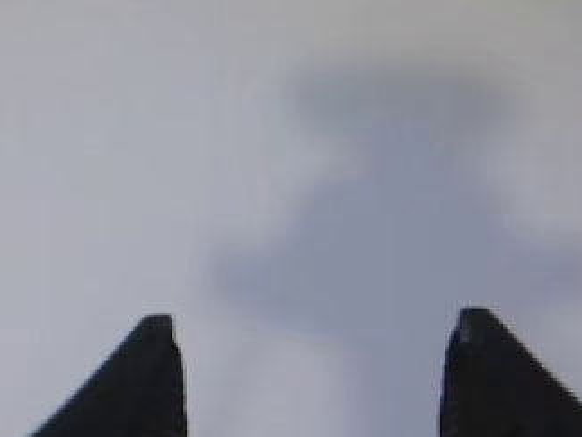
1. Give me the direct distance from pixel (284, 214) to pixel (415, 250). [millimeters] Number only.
64
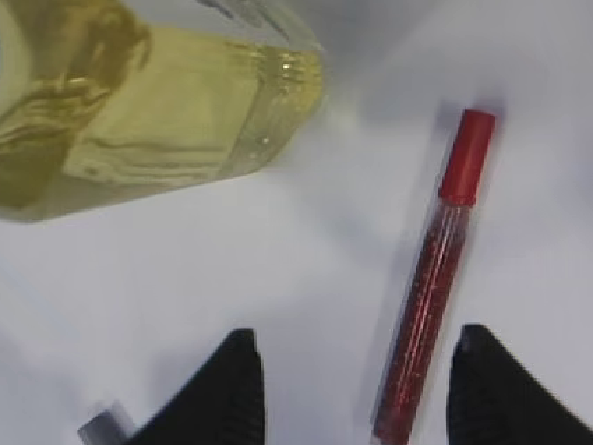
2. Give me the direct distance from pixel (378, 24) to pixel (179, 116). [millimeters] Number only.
105
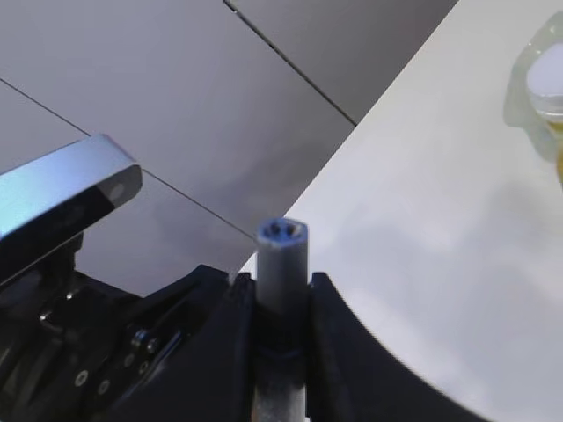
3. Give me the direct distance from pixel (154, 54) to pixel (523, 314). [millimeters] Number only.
859
